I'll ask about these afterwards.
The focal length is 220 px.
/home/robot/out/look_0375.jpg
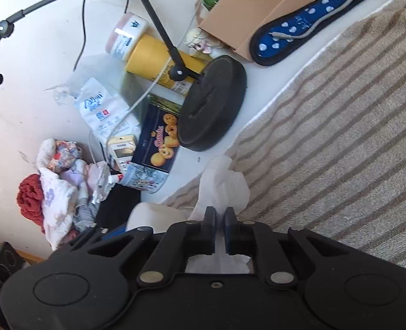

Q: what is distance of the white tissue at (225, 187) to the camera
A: approximately 13.8 centimeters
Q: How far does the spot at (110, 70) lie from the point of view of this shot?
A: approximately 34.3 centimeters
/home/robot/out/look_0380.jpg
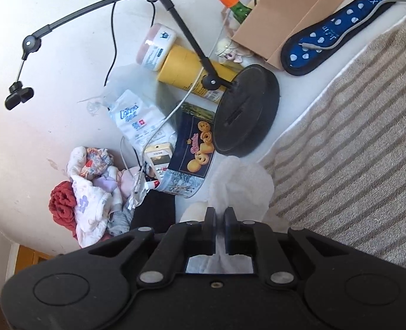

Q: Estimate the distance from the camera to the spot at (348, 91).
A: approximately 17.6 centimeters
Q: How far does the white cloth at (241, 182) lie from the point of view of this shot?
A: approximately 14.5 centimeters
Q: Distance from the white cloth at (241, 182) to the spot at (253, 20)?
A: approximately 22.0 centimeters
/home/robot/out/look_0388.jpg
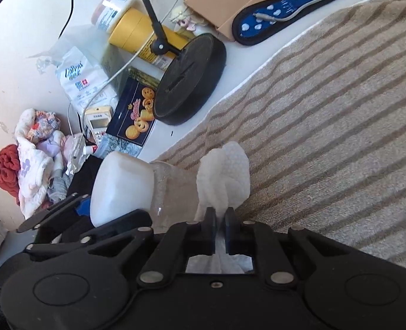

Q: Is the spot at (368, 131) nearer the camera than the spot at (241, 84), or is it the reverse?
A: the spot at (368, 131)
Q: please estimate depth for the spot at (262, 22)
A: approximately 22.5 centimeters
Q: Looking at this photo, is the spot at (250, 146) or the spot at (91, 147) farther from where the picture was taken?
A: the spot at (91, 147)
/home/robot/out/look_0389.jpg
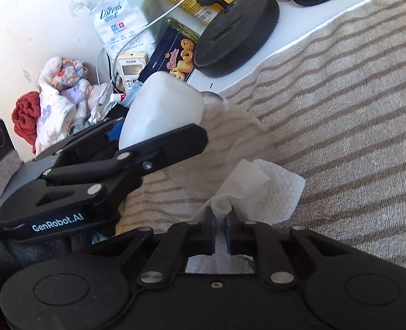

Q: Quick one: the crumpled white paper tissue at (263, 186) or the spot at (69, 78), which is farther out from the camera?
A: the spot at (69, 78)
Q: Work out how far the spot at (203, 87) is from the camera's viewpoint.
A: approximately 32.0 centimeters
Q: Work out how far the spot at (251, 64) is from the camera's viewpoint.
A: approximately 24.2 centimeters
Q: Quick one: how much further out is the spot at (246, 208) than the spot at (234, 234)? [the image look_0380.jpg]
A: approximately 5.2 centimeters
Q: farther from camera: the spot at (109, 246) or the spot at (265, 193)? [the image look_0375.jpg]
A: the spot at (265, 193)
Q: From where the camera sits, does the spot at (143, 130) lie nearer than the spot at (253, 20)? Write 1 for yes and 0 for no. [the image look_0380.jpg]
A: 0
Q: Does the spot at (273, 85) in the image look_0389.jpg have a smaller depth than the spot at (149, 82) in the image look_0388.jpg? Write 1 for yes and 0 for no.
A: 1
